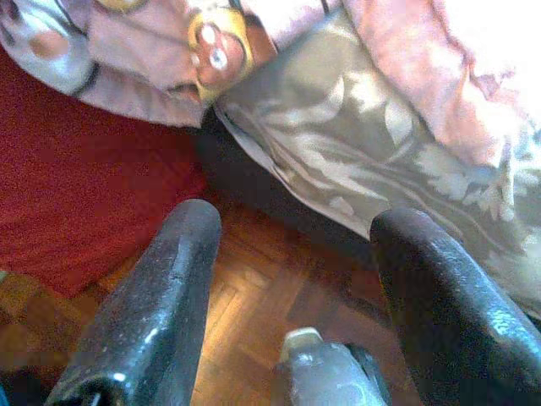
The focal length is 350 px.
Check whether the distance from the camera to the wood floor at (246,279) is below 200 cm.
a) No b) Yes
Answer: b)
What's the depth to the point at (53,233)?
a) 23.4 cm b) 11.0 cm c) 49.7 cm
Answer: c)
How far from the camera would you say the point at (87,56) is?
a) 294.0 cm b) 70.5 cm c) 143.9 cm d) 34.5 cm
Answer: d)
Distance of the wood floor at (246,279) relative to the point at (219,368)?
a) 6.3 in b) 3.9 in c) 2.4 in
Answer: a)
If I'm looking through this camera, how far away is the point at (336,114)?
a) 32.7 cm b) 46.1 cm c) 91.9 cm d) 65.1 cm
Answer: a)
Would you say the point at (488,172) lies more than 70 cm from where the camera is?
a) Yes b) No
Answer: b)
